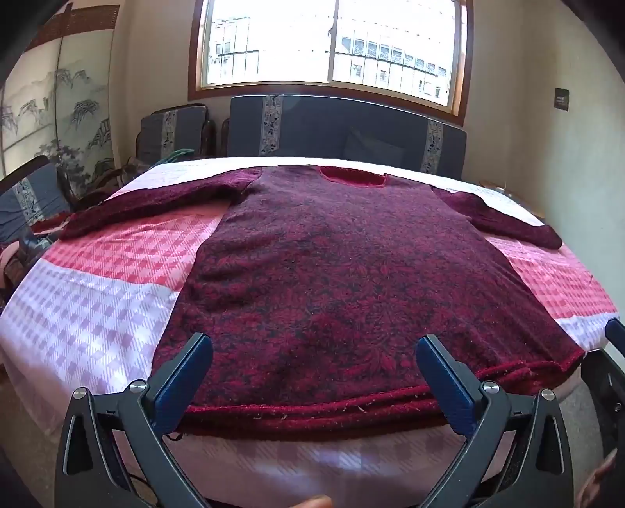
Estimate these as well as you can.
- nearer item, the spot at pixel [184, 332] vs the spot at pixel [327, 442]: The spot at pixel [327, 442]
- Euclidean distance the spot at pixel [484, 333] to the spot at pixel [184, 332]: 25 centimeters
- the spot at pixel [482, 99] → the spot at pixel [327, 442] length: 211 centimeters
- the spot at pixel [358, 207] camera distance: 38 centimeters
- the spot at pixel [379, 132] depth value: 123 centimeters
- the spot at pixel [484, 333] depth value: 17 centimeters
